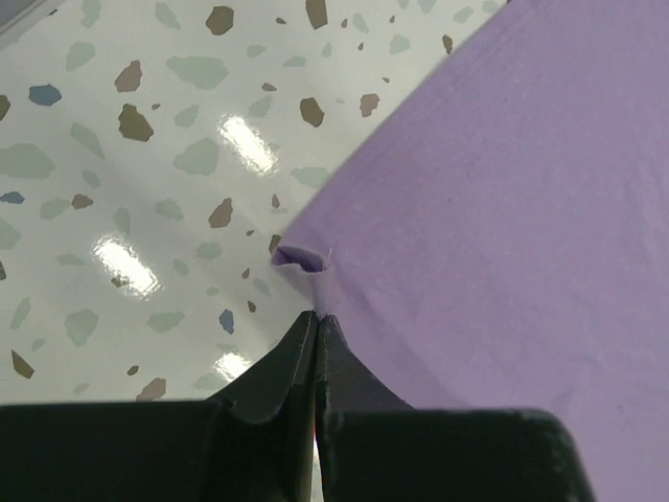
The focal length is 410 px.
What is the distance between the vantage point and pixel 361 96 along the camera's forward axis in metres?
0.269

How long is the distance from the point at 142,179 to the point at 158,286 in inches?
2.56

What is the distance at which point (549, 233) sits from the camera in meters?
0.310

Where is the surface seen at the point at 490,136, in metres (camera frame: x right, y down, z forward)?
(0.108, -0.085, 0.292)

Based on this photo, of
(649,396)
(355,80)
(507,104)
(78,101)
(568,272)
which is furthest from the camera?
(649,396)

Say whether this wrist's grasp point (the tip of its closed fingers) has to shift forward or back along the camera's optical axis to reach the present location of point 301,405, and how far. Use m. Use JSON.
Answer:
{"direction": "back", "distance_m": 0.071}

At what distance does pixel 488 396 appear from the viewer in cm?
30.9

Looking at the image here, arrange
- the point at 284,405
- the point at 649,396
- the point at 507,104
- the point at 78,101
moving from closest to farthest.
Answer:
1. the point at 284,405
2. the point at 78,101
3. the point at 507,104
4. the point at 649,396

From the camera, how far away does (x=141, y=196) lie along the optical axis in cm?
24.3

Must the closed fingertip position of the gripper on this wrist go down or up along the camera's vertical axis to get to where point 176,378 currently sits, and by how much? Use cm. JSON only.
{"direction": "down", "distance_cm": 5.4}

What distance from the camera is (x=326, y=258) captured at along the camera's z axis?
27.2 centimetres

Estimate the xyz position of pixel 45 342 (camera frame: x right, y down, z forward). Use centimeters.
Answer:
(-17.5, 5.2, 23.8)

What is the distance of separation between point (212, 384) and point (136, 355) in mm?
50

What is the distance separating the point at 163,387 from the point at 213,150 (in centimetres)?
15.2

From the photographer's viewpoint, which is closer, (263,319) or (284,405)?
(284,405)

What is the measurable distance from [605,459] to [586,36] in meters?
0.342

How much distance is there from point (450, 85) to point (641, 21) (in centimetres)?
17.3

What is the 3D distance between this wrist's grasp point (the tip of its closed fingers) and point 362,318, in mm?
136

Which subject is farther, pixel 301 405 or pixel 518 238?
pixel 518 238

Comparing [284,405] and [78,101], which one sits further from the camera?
[78,101]

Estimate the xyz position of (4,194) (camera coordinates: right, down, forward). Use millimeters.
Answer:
(-190, -34, 227)

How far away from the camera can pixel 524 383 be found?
316mm

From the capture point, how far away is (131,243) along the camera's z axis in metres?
0.244

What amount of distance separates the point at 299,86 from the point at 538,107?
0.583ft

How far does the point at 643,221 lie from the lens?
330 mm

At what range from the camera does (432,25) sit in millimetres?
276

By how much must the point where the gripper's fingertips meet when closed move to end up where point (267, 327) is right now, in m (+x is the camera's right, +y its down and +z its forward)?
(-0.040, 0.024, 0.119)
